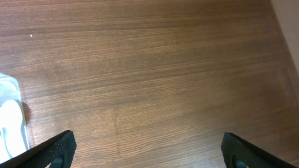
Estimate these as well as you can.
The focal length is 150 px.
If the hand keeps moving straight where it points, how far until the fingertips are level with the spoon container at pixel 9,121?
Answer:
~14 cm.
Operator question: is the spoon container at pixel 9,121 on the right of the gripper? (Y/N)
Answer:
N.
